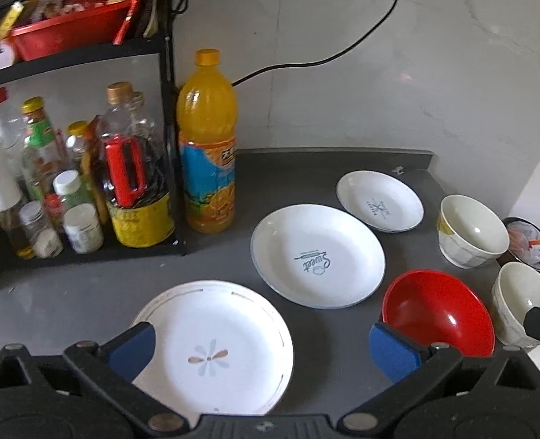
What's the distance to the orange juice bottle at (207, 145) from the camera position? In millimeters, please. 418 millimeters
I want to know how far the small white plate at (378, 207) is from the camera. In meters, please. 0.614 meters
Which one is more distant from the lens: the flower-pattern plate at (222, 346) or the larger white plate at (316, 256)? The larger white plate
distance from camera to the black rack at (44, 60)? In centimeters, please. 27.7 centimeters
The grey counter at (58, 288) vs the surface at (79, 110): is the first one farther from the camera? No
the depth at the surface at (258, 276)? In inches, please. 18.7 inches
